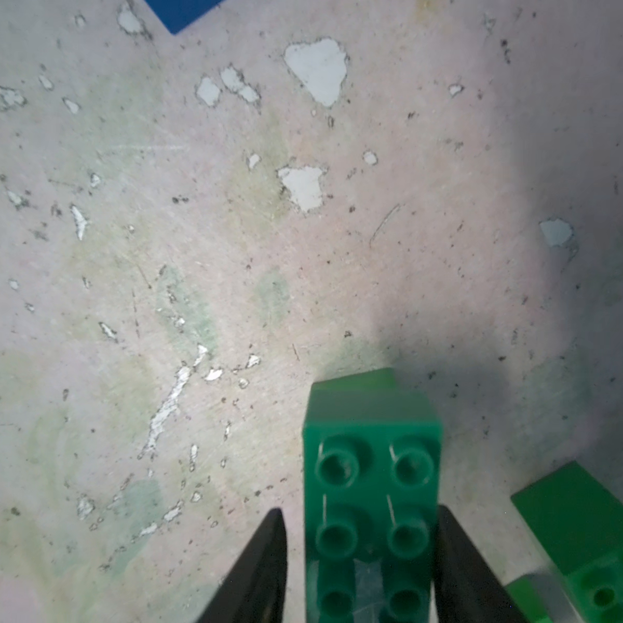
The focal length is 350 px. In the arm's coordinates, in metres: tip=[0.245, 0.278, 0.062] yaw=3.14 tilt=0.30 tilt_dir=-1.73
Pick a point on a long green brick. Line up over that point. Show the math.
Long green brick: pixel (371, 474)
Going straight down, the gripper lands at: (351, 521)
Gap right in the picture: about 0.004 m
Gap up in the picture: about 0.020 m
Picture right, in the arm's axes = (cos(yaw), sin(yaw)) = (cos(3.14), sin(3.14)) = (-1.000, 0.002)
Picture up, in the arm's axes = (-sin(yaw), cos(yaw)) = (-0.002, -1.000)
Move = gap right * picture right + gap up * picture up = 0.004 * (-1.000, 0.002) + 0.020 * (-0.002, -1.000) = (-0.004, -0.020) m
Goal = tip + move = (0.245, 0.278) + (-0.004, -0.020) = (0.241, 0.258) m
Length of the move = sqrt((-0.004)^2 + (-0.020)^2) = 0.02040 m
Lined up before the move (within 0.02 m)? 0.02040 >= 0.02, so no
